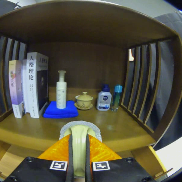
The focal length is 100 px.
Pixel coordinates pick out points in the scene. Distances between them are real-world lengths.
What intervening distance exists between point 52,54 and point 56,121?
13.65 inches

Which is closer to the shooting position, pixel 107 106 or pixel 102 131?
pixel 102 131

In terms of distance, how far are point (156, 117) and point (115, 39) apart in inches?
33.54

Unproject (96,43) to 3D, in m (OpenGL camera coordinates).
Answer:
(0.030, 0.262, -0.422)

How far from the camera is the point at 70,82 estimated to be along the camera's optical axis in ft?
1.513

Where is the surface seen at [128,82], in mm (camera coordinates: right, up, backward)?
(187, 52, -462)

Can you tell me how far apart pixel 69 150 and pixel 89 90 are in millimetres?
405

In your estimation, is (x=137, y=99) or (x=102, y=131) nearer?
(x=102, y=131)

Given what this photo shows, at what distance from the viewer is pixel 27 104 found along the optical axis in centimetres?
30.5

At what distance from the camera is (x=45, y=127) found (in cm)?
26.1

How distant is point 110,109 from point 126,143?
236 millimetres

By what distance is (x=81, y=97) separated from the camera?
0.410 meters

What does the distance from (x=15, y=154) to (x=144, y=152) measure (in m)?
0.433

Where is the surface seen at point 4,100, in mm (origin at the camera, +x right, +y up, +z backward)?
(-309, -32, -248)

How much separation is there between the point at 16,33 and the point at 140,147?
0.571 meters

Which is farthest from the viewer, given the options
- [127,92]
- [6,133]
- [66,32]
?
[127,92]

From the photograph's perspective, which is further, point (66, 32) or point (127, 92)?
point (127, 92)

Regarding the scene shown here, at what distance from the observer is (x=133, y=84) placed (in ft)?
1.321

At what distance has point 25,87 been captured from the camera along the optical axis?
28.6 centimetres

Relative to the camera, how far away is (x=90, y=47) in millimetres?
433

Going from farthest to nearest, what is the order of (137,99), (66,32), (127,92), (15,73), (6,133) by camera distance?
(127,92) → (137,99) → (66,32) → (15,73) → (6,133)

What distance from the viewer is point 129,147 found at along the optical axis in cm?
20.3

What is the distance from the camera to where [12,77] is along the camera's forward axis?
0.234m
